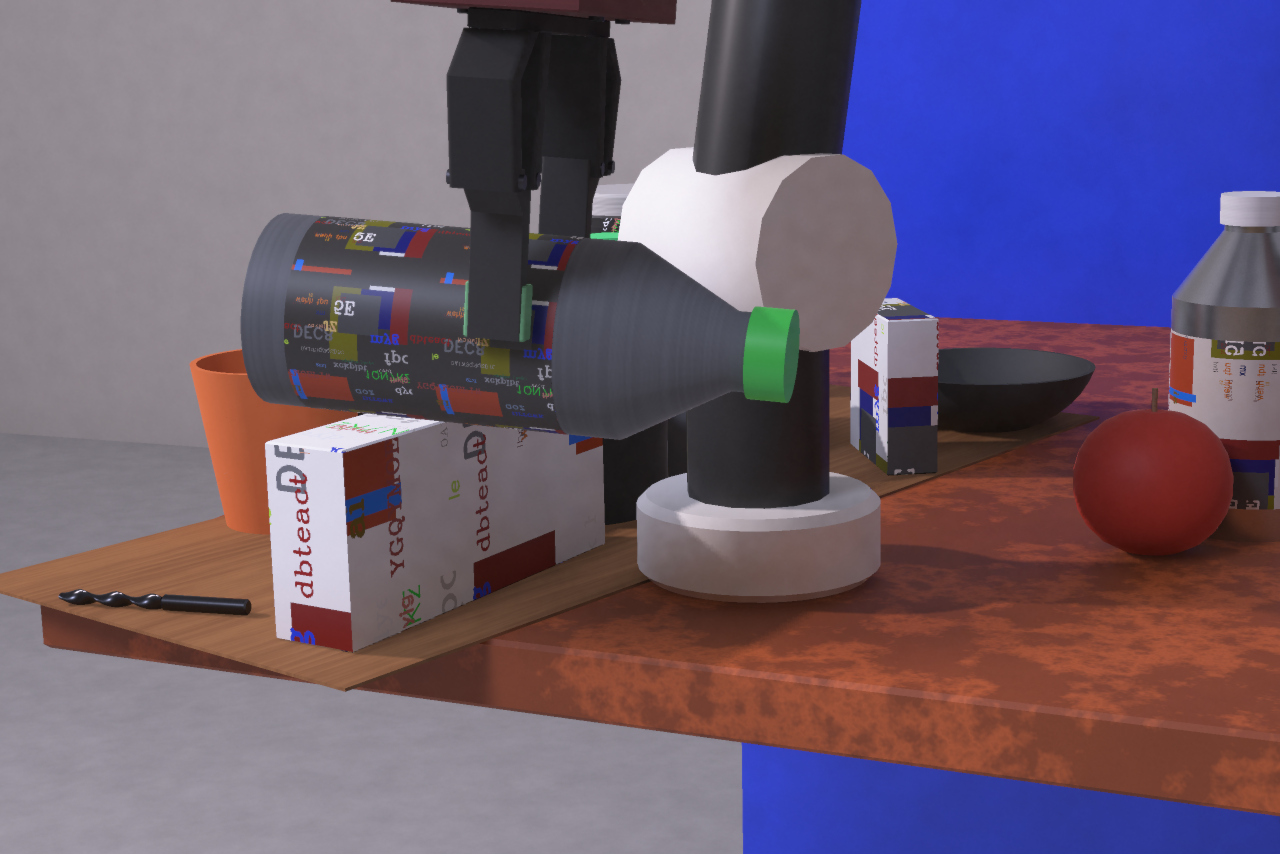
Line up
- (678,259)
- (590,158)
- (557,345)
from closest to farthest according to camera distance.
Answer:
(557,345), (590,158), (678,259)

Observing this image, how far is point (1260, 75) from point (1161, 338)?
0.651ft

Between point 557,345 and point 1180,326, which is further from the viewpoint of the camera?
point 1180,326

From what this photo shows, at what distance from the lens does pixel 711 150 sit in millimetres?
816

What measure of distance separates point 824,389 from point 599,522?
0.431 ft

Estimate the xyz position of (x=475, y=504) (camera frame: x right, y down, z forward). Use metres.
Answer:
(-0.067, 0.032, 0.824)

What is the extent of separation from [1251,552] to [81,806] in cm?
202.1

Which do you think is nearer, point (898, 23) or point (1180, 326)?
point (1180, 326)

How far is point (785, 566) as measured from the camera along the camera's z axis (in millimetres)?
812

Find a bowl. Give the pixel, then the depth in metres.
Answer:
(1006,399), 1.099 metres

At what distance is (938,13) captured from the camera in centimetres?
151.7

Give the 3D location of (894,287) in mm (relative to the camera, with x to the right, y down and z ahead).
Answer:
(199, -109, 1573)

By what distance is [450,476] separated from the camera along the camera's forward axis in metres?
0.807

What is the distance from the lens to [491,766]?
2.699 m

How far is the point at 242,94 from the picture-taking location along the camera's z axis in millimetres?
4524

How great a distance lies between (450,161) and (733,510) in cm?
27.2

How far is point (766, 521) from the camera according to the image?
81.1 cm

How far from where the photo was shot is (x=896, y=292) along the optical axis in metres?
1.573
